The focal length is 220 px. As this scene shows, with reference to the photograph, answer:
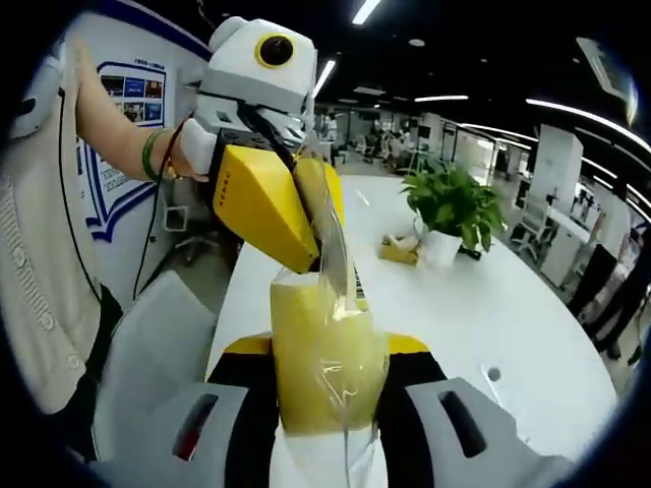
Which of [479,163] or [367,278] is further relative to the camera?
[479,163]

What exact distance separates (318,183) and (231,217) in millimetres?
33

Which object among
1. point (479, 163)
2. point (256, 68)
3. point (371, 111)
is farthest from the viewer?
point (371, 111)

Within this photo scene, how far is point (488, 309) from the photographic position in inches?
18.80

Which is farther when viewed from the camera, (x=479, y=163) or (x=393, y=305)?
(x=479, y=163)

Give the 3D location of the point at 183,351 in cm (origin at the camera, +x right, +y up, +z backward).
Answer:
(-28.5, -22.1, -31.3)

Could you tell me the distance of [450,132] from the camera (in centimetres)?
474.2

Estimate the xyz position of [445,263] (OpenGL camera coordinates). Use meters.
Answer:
(0.408, -0.082, -0.663)

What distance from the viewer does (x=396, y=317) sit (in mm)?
480

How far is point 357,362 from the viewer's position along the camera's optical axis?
62mm

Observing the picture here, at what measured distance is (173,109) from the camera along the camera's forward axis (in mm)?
1522

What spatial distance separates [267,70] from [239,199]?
0.349ft

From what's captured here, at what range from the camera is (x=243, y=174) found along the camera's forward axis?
6.3 centimetres

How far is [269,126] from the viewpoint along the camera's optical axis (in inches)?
4.22

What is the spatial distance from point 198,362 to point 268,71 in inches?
19.20

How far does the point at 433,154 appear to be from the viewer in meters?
5.18

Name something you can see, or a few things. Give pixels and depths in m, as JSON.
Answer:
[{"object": "white table", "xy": [488, 305], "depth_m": 0.493}, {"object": "potted plant", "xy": [453, 214], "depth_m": 0.521}]

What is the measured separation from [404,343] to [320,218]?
0.07 metres
